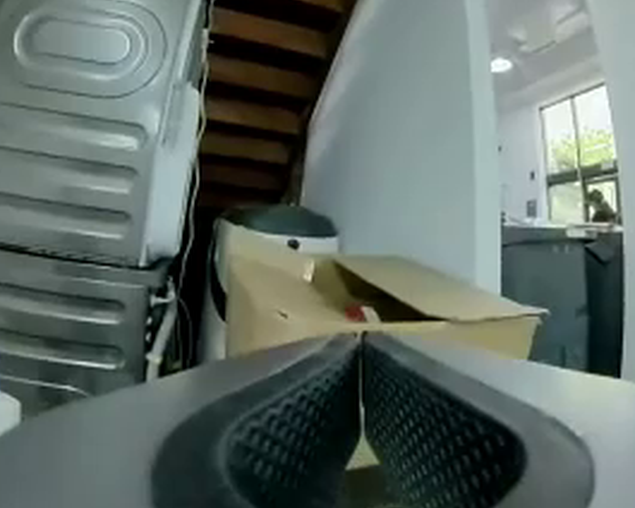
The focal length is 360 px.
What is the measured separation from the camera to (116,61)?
0.668 metres

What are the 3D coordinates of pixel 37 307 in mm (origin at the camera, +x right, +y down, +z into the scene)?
(-563, 134, 661)

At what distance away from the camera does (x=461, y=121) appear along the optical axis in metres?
0.983

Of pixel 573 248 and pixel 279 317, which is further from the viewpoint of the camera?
pixel 573 248

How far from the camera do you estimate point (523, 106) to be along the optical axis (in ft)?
17.395

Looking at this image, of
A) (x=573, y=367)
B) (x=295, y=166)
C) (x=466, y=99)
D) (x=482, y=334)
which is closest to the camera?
(x=482, y=334)

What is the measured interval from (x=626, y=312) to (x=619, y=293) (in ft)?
0.652

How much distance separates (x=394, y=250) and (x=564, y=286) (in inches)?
25.87

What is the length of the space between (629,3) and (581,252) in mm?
1156

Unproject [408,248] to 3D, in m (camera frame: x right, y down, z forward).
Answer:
(0.317, -0.015, 1.253)

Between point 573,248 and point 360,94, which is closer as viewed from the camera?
point 573,248

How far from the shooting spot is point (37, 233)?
652 millimetres

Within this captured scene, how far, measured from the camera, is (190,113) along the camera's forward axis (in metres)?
0.892

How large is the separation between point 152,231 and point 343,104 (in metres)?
1.499

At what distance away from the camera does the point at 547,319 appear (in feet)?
3.771

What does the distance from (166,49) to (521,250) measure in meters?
1.208

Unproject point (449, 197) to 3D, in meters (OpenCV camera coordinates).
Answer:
(0.399, -0.161, 1.042)

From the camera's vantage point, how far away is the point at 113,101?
67.8 centimetres

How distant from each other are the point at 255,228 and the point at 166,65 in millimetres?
815

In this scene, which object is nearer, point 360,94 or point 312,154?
point 360,94

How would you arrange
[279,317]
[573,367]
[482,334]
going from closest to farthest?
[279,317] < [482,334] < [573,367]

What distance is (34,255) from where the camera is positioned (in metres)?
0.653

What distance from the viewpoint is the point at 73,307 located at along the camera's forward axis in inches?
27.03
